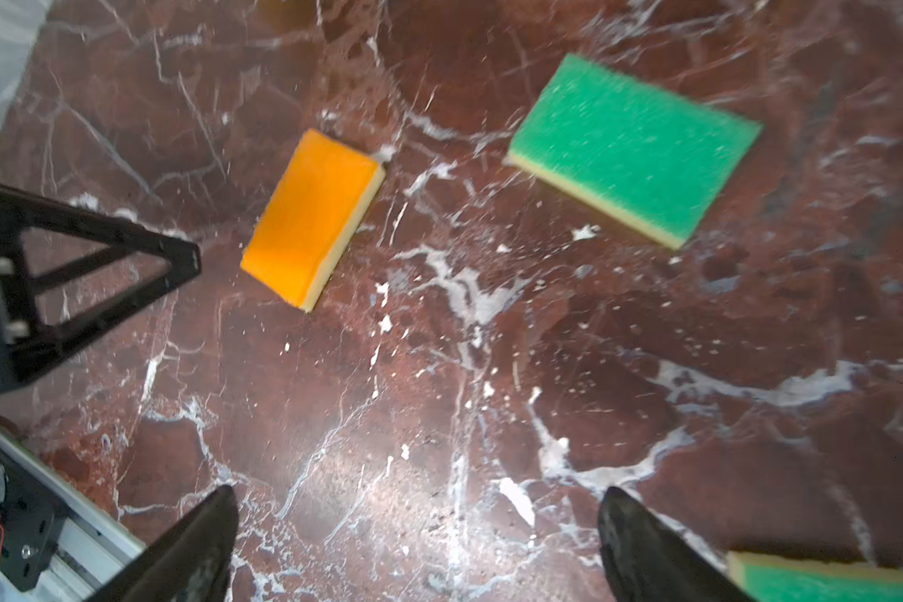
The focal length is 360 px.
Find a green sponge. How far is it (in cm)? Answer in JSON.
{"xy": [637, 151], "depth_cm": 20.8}
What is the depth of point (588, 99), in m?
0.221
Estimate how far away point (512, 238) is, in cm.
24.2
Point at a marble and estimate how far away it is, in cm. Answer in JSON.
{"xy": [513, 343], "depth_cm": 23.1}
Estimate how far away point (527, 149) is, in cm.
22.9
